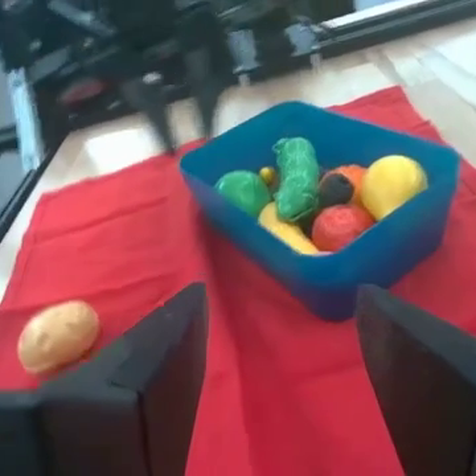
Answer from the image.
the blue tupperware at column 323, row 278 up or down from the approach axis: down
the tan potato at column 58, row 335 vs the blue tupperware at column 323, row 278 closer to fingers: the blue tupperware
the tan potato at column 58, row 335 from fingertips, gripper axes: left 5.5 inches, down 4.3 inches, forward 6.0 inches
